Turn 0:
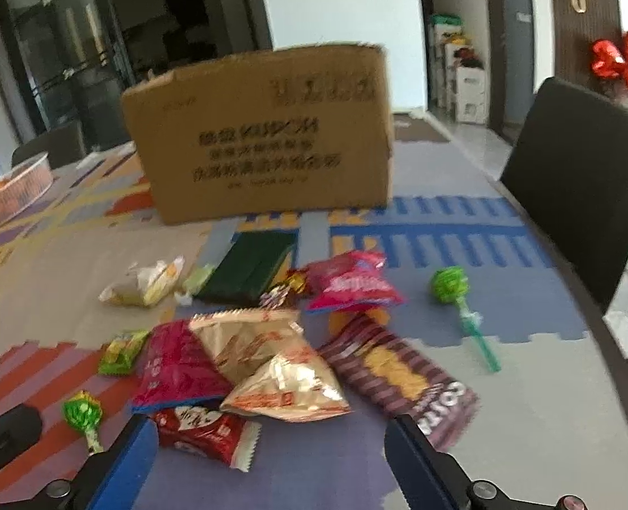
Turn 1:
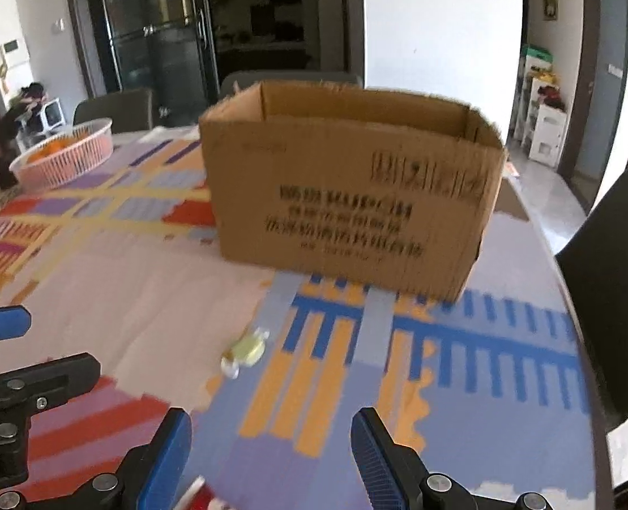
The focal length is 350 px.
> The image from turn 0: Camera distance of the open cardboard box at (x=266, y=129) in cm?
It's roughly 28 cm from the lens.
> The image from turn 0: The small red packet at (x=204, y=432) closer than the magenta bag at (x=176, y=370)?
yes
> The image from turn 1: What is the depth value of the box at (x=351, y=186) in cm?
The box at (x=351, y=186) sits about 26 cm away.
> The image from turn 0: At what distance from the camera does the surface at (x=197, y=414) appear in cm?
Roughly 15 cm from the viewpoint.
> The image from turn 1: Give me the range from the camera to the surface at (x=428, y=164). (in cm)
The surface at (x=428, y=164) sits about 23 cm away.
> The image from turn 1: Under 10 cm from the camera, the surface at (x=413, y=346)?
no
